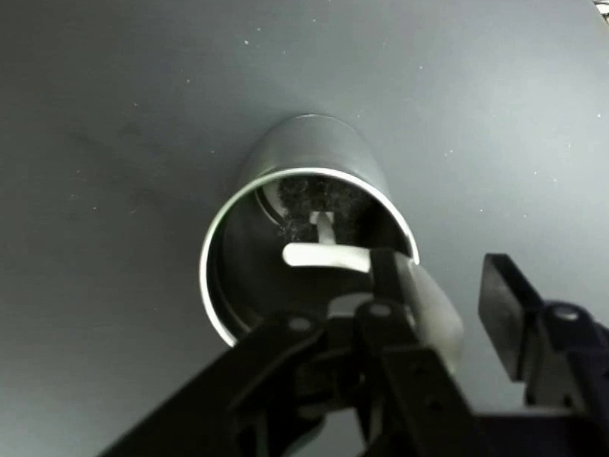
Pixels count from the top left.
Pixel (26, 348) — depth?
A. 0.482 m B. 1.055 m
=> A
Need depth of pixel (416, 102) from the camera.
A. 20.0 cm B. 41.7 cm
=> B
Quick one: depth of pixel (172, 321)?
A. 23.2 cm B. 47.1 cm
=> B
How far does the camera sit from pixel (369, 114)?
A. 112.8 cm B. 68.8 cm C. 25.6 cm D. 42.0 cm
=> D
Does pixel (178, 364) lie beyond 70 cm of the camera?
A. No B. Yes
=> A
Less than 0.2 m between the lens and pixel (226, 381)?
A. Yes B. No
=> A
